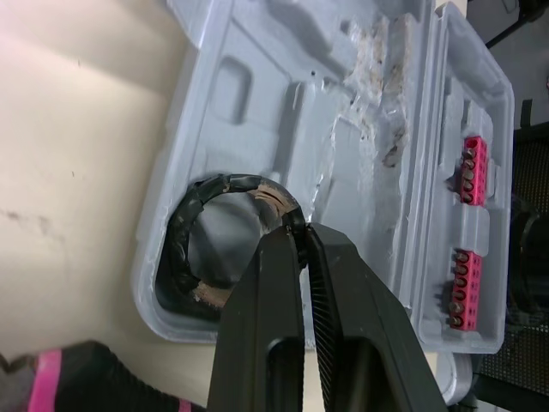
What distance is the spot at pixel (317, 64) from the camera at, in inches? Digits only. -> 5.1
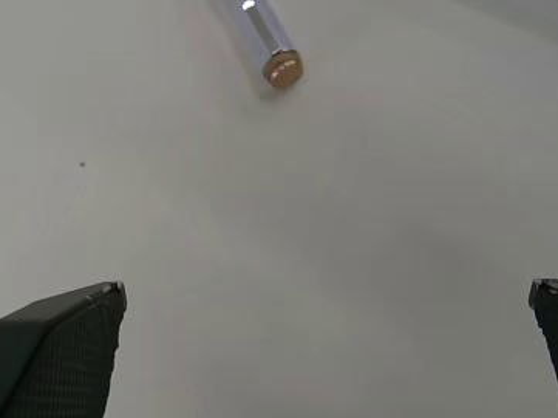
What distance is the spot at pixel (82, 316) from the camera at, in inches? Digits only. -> 3.3
